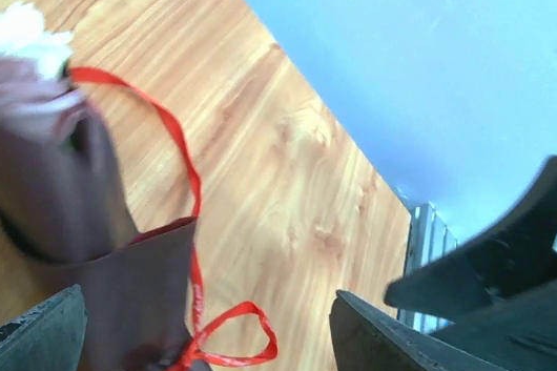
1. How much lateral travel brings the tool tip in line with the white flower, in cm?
Should be 7.2 centimetres left.
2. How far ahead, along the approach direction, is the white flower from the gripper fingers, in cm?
8.0 centimetres in the pointing direction.
